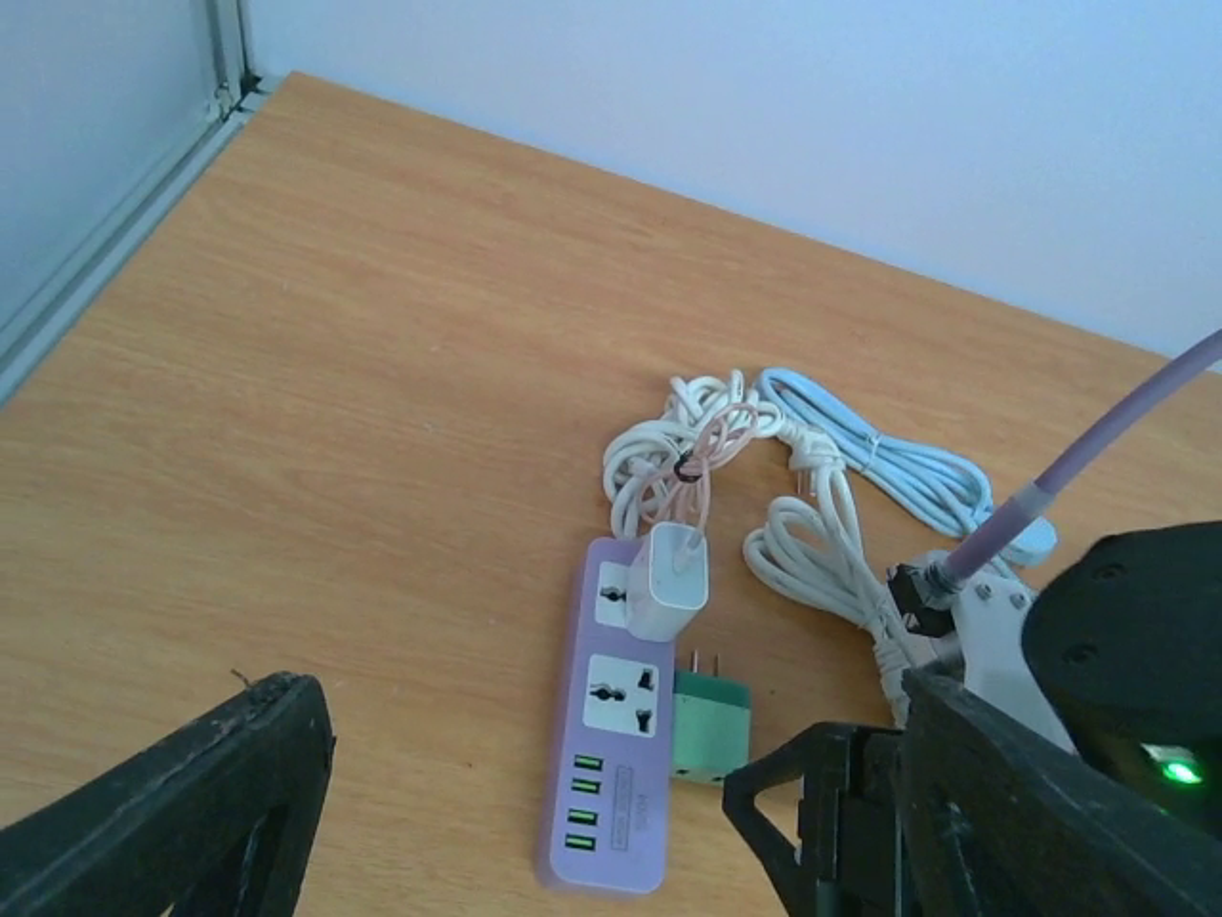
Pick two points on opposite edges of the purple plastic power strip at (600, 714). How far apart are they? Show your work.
Actual size ≈ 5.2 cm
Opposite edges: (560, 710), (671, 723)
Apparent size = √((671 − 560)² + (723 − 710)²) = 112 px
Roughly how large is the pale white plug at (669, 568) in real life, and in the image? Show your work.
Actual size ≈ 5.7 cm
Opposite edges: (665, 641), (672, 521)
Apparent size = √((672 − 665)² + (641 − 521)²) = 120 px
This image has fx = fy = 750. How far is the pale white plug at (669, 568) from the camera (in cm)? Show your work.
Distance from the camera = focal length × actual size ÷ apparent size = 750 × 5.7 ÷ 120 = 35.6 cm
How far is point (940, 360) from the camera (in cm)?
59.8
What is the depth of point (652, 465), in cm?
42.7
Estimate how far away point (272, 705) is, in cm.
8.1
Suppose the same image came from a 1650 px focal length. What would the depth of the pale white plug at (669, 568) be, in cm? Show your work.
Distance from the camera = focal length × actual size ÷ apparent size = 1650 × 5.7 ÷ 120 = 78.4 cm
